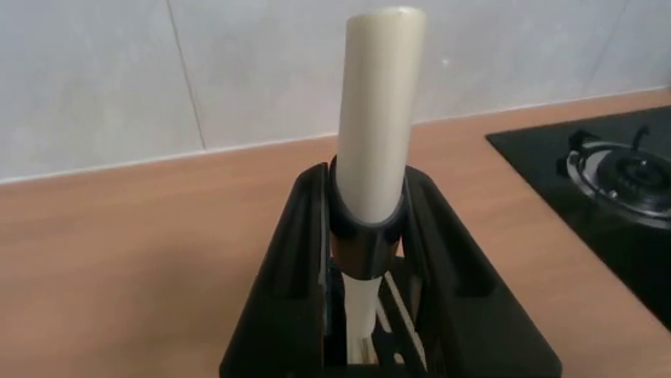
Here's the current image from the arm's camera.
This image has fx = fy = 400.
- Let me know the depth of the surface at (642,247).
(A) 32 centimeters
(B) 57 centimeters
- B
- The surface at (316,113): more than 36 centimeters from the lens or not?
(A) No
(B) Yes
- B
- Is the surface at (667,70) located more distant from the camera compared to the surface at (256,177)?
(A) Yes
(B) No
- A
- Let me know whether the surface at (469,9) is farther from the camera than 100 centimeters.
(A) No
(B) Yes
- A
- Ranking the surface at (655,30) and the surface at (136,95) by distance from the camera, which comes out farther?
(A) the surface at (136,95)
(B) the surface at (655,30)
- B
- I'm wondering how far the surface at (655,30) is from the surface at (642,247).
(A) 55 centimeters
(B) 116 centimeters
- A
